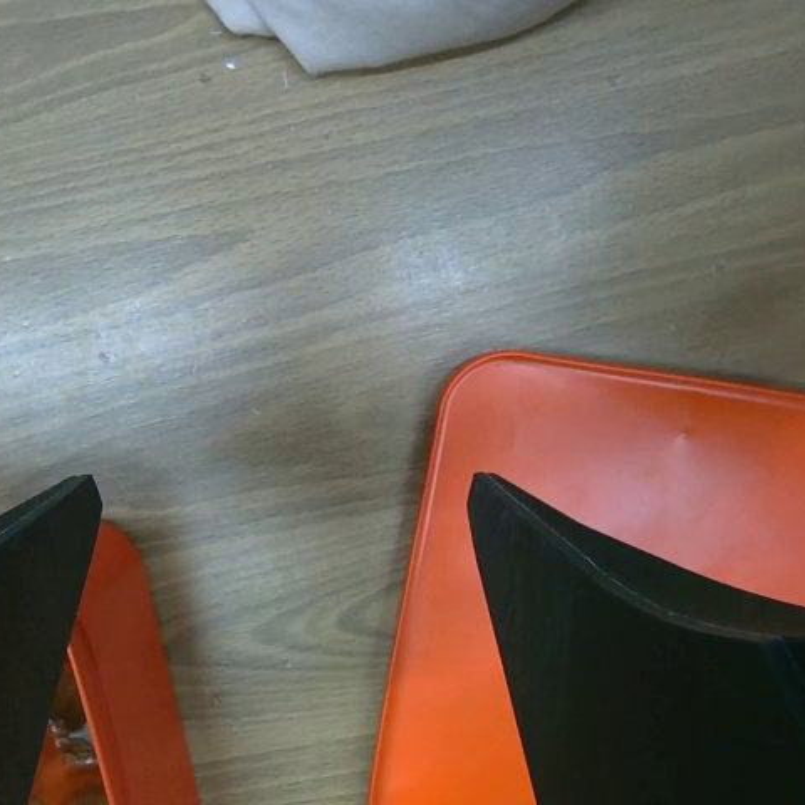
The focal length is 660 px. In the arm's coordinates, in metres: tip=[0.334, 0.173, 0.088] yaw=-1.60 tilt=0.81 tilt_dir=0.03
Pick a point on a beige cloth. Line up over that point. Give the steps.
Beige cloth: pixel (332, 34)
Going straight down, the gripper lands at: (301, 451)
Error right in the image ≈ 0.012 m
Error up in the image ≈ 0.126 m
Image right, in the arm's axes = (cos(yaw), sin(yaw)) = (cos(-1.60), sin(-1.60)) = (-0.029, -1.000)
Image up, in the arm's axes = (-sin(yaw), cos(yaw)) = (1.000, -0.029)
Move = error right × image right + error up × image up = 0.012 × (-0.029, -1.000) + 0.126 × (1.000, -0.029) = (0.126, -0.016) m
Target = tip + move = (0.334, 0.173) + (0.126, -0.016) = (0.460, 0.157) m
Distance to move = √(0.126² + (-0.016)²) = 0.127 m
Lined up already (within 0.02 m)? 0.127 ≥ 0.02, so no
